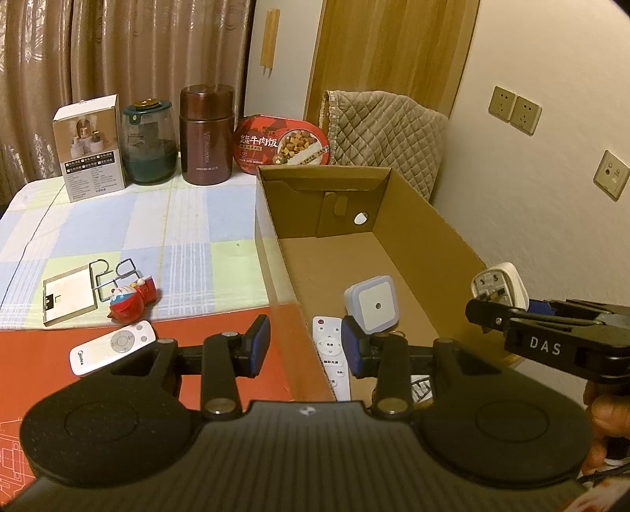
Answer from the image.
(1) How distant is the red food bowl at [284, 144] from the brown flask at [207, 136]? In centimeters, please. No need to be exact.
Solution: About 16 centimeters.
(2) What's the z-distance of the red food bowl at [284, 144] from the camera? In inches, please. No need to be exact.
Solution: About 23 inches.
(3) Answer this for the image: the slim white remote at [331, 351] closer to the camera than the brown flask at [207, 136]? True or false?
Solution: True.
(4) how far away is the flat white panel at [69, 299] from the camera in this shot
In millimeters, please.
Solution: About 306 millimeters.
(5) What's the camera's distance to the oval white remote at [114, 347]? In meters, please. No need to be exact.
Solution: About 0.27 meters.
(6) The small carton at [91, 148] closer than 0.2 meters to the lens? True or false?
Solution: False.
